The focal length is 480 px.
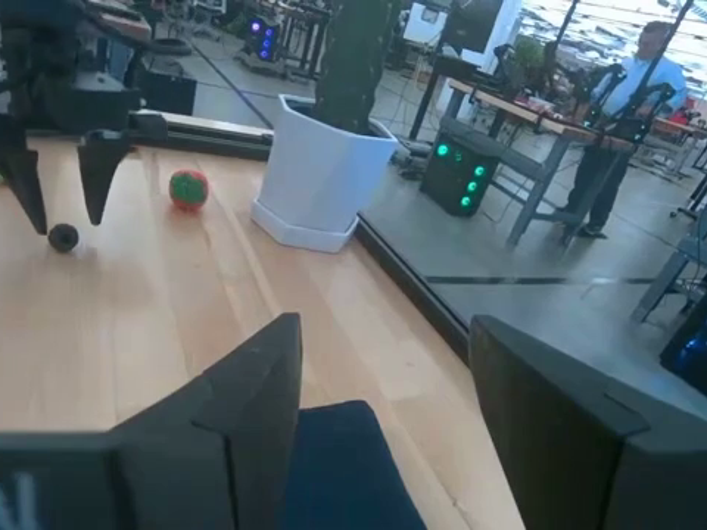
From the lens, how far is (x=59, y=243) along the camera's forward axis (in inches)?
15.50

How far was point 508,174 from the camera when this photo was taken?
3.699m

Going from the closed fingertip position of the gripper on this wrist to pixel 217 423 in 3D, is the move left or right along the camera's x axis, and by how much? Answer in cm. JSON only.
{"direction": "left", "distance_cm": 2.4}

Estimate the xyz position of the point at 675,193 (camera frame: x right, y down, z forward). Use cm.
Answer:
(293.1, -65.2, 448.5)

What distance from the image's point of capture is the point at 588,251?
3.639 m

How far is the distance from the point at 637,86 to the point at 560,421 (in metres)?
3.705

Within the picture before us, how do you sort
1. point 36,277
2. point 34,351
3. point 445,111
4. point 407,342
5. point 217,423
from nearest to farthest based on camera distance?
1. point 217,423
2. point 34,351
3. point 36,277
4. point 407,342
5. point 445,111

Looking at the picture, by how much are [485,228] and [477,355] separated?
3.407m

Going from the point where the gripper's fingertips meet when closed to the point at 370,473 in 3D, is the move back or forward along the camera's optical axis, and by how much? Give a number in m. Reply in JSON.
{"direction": "forward", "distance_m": 0.171}

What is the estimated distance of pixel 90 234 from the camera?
435 millimetres

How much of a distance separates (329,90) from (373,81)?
1.84 inches

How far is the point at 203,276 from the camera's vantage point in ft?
1.426

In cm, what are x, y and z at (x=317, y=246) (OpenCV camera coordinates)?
(-4.2, -2.1, 54.4)

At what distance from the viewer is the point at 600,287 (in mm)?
3024

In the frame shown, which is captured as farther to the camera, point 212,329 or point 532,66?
point 532,66

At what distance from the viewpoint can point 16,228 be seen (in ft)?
1.337

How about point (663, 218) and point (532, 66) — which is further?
point (663, 218)

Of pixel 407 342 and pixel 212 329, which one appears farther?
pixel 407 342

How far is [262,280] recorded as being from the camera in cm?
46.1

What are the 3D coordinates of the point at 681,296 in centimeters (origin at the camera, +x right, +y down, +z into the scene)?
(186.0, 18.0, 279.9)

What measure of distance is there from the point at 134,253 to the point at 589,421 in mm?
435

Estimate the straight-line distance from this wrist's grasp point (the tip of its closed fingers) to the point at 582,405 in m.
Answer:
0.050

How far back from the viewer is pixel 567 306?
2.631 m

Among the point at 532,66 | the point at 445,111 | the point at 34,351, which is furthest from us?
the point at 445,111

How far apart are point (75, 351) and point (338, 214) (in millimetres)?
300

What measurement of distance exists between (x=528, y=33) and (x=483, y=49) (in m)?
0.306

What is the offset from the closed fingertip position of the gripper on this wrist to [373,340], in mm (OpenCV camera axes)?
(12, 49, 319)
